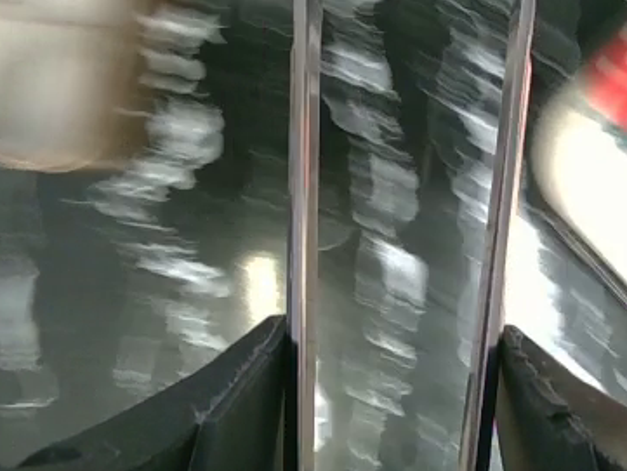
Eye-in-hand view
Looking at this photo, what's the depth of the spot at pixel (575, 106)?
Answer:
32.0 centimeters
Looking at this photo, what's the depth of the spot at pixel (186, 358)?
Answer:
35.6 centimeters
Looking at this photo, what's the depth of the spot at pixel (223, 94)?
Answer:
34.2 centimeters
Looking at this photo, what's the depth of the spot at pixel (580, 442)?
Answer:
7.8 centimeters
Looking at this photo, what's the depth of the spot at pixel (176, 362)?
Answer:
35.7 centimeters
